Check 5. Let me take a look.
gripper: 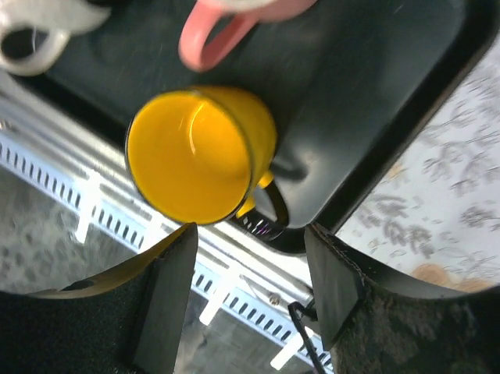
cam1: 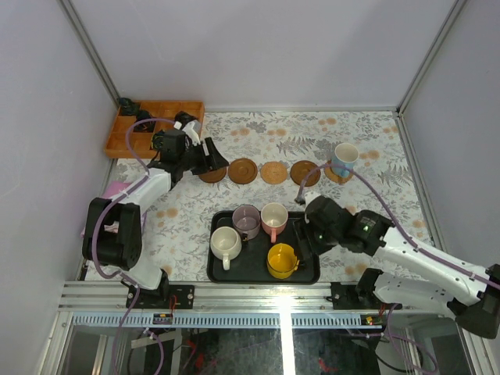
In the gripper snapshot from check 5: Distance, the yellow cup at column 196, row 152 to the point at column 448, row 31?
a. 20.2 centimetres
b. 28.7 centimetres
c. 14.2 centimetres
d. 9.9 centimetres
a. 20.2 centimetres

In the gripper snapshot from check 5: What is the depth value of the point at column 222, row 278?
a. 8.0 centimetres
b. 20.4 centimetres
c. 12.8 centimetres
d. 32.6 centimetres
d. 32.6 centimetres

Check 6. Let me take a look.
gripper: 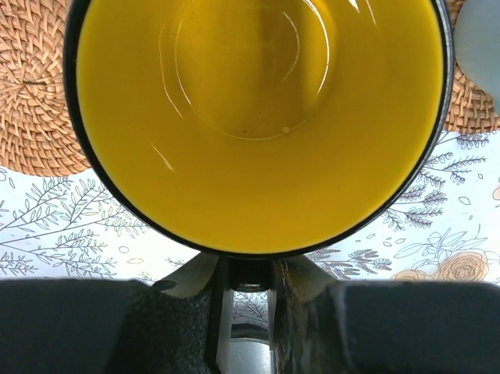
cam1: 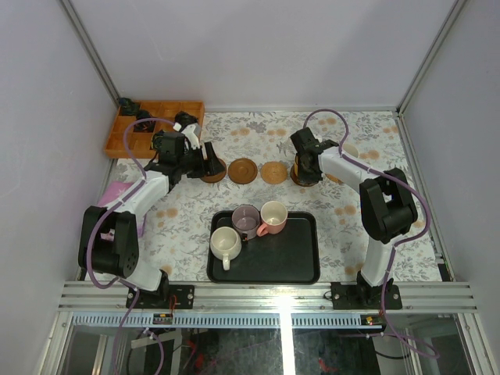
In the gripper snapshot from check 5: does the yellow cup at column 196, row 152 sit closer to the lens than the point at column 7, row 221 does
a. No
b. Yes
b. Yes

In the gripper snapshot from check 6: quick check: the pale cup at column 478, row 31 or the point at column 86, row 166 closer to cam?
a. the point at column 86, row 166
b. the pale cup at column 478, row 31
b. the pale cup at column 478, row 31

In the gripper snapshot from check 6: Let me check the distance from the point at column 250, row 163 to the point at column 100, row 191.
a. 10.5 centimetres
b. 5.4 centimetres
a. 10.5 centimetres

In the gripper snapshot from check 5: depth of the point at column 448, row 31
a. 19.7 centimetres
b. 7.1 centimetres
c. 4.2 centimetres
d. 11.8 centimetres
a. 19.7 centimetres

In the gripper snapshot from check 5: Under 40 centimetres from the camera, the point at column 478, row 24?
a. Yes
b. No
a. Yes

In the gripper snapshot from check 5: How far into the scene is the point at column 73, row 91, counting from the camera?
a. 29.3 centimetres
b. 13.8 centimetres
a. 29.3 centimetres

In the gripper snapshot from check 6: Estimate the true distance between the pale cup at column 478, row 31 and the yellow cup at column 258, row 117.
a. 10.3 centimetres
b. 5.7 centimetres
a. 10.3 centimetres

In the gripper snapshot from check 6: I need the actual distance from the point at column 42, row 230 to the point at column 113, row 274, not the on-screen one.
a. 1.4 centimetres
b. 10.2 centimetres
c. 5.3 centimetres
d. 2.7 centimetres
c. 5.3 centimetres

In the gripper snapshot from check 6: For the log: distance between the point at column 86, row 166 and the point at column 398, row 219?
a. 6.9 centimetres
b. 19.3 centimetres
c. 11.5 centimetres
b. 19.3 centimetres

